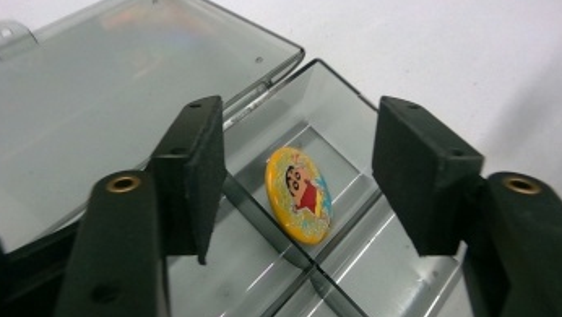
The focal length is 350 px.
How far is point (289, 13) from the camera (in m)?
0.235
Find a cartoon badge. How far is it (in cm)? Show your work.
Location: (294, 182)
Edges: (281, 148), (316, 242)
Size in the image = √((316 − 281)² + (242 − 148)²) = 100 px
True size ≈ 4.3 cm
Depth = focal length × true size ÷ size in the image = 350 × 4.3 ÷ 100 = 15.1 cm
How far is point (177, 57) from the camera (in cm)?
20.4
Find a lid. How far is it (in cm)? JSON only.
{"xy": [52, 112], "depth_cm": 17.6}
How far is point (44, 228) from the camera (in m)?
0.151
